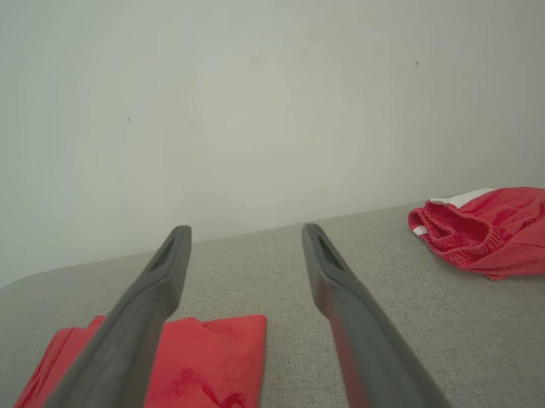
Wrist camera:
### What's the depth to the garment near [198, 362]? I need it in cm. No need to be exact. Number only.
20

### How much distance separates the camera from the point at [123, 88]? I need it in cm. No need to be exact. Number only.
57

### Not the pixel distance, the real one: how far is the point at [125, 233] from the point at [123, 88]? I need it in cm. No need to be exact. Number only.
34

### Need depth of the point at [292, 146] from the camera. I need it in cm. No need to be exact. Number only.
58

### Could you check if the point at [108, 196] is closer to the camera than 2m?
Yes.

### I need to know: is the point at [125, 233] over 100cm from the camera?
No.

